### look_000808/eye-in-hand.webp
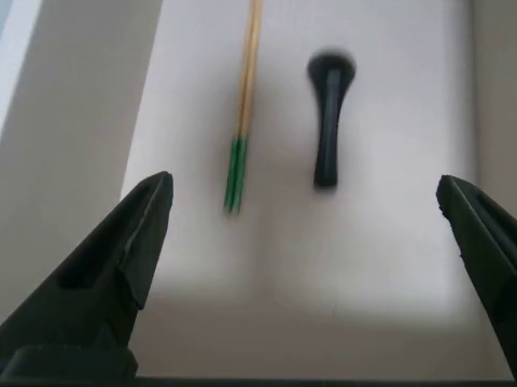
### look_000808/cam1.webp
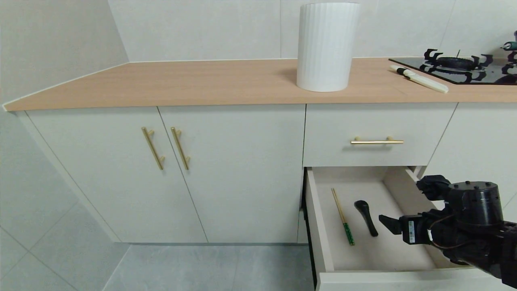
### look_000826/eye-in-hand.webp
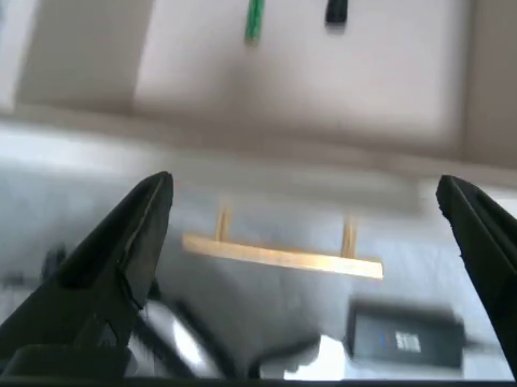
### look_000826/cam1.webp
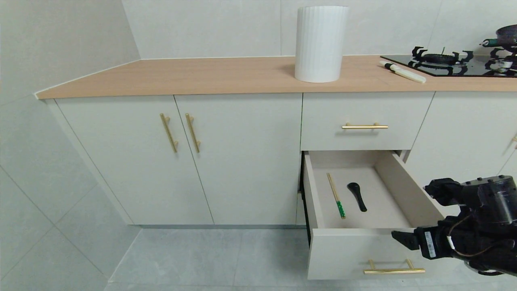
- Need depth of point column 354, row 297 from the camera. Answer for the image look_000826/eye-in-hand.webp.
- 70.5 cm
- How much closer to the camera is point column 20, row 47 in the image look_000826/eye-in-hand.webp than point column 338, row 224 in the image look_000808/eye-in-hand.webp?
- 9.0 cm
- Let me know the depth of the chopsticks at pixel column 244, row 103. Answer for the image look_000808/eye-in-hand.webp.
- 34.3 cm
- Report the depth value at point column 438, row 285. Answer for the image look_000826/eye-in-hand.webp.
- 69.6 cm
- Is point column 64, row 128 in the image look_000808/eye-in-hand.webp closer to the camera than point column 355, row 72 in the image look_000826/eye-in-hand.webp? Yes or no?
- Yes
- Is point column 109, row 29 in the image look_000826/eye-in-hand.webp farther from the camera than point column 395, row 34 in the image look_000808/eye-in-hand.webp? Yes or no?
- No
